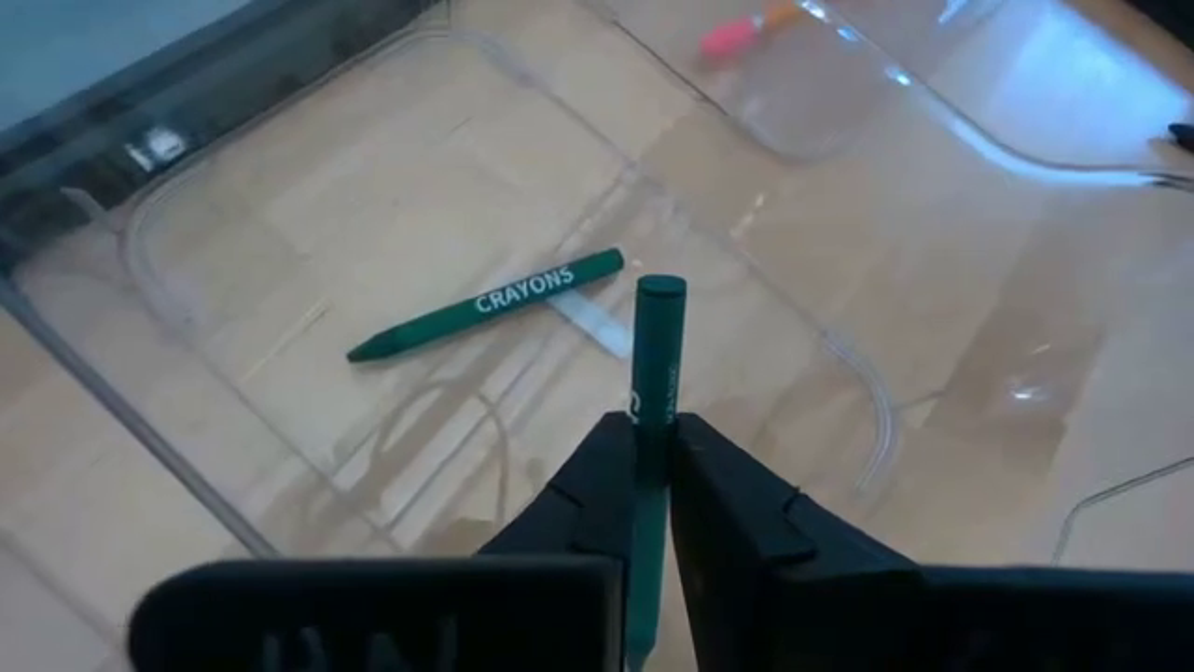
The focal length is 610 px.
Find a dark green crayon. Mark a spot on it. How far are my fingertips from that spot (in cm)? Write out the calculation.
Where the fingertips would meet: at (658, 448), depth ≈ 11.0 cm
Dark green crayon: at (583, 271), depth ≈ 19.6 cm
Ahead = object depth - fingertip depth = 19.6 - 11.0 = 8.6 cm
Right of the fingertips ≈ -1.6 cm
Down from the fingertips ≈ -4.2 cm
Straight-line distance = √(ahead² + right² + down²) = √(8.6² + (-1.6)² + (-4.2)²) = 9.7 cm
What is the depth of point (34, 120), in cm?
16.5
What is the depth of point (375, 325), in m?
0.183
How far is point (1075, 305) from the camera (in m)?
0.246
